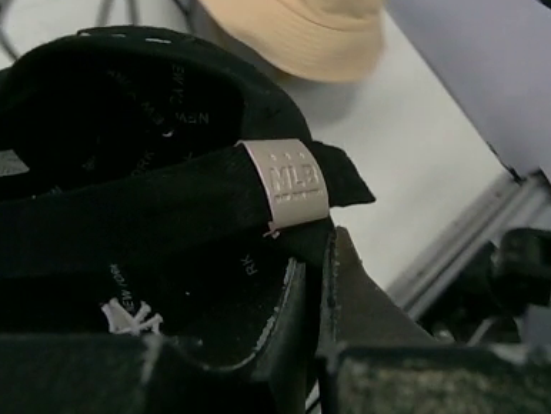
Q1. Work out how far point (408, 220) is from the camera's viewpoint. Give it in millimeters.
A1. From where the picture was taken, point (408, 220) is about 732 millimeters away.

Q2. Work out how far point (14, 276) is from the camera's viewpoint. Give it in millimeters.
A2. From where the picture was taken, point (14, 276) is about 116 millimeters away.

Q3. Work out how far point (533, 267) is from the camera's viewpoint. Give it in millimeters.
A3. From where the picture was taken, point (533, 267) is about 587 millimeters away.

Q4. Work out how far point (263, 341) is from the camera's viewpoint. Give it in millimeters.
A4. From where the picture was taken, point (263, 341) is about 76 millimeters away.

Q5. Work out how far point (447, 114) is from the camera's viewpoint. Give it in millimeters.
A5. From where the picture was taken, point (447, 114) is about 858 millimeters away.

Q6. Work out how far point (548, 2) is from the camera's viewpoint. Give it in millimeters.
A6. From where the picture was taken, point (548, 2) is about 314 millimeters away.

